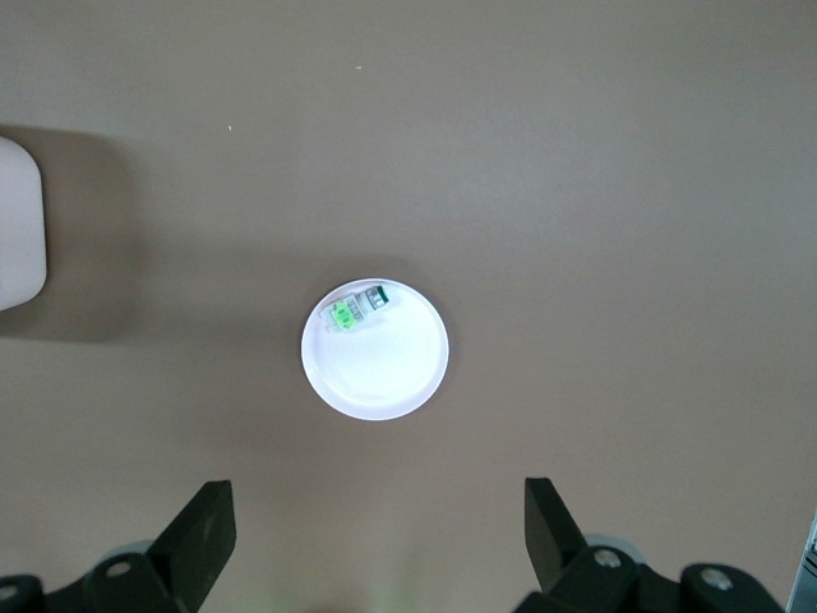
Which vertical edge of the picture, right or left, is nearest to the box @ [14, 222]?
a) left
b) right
a)

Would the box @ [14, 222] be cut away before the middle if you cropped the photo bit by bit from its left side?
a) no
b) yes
b)

